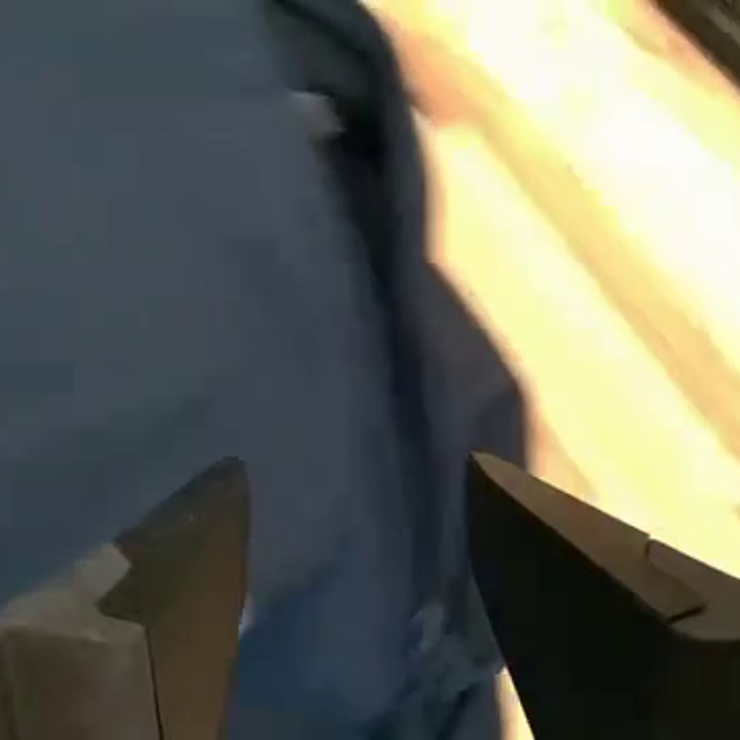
**Does moving the gripper forward 20 centimeters result in the fingertips passing the navy fabric at <155, 305>?
(A) No
(B) Yes**
(B)

**Which horizontal side of the navy fabric at <155, 305> does the robot's hand occupy in the photo?
(A) right
(B) left**
(A)

